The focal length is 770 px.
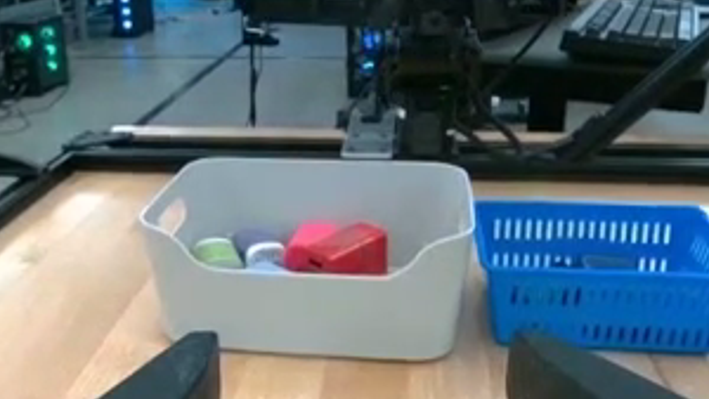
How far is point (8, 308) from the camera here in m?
0.50

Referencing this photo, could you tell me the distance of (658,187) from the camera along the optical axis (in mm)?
731

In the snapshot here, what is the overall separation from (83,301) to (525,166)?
0.44 m

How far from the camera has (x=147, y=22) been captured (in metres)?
5.20

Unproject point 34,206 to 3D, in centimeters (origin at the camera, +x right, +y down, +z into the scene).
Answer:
(-29.4, 0.6, 67.9)

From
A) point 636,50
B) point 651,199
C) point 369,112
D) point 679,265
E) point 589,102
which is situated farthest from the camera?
point 589,102

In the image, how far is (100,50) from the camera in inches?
206.87

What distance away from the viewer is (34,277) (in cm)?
54.9

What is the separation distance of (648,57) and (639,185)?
0.24 meters

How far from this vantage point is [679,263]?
1.729 ft

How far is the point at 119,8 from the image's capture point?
5.12 m

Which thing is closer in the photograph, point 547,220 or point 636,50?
point 547,220

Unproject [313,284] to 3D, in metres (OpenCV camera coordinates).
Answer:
(-0.024, 0.048, 0.427)

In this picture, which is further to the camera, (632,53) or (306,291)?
(632,53)

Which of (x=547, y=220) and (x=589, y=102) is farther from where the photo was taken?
(x=589, y=102)

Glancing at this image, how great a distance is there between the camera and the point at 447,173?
1.731 ft

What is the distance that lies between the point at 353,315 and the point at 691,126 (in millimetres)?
710

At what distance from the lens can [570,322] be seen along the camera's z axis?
0.45 m

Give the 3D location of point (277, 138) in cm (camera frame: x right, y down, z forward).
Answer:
(-8.6, -6.7, 84.1)

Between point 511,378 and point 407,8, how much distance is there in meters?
0.51

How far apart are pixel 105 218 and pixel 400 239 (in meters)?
0.27

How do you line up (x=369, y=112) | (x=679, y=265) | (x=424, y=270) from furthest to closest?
1. (x=369, y=112)
2. (x=679, y=265)
3. (x=424, y=270)

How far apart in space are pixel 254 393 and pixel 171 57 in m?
5.00
